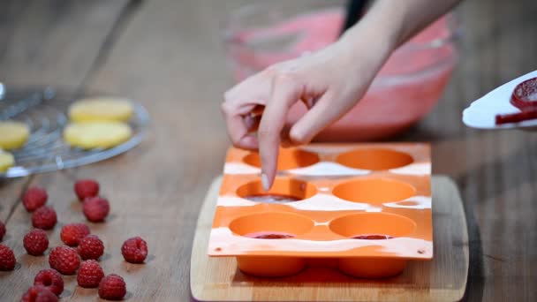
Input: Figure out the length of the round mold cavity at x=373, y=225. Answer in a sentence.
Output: It's about 2.6 inches long.
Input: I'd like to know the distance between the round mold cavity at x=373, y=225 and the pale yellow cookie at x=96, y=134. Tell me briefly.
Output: ~15.3 inches
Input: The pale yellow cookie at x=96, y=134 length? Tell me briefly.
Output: close to 2.7 inches
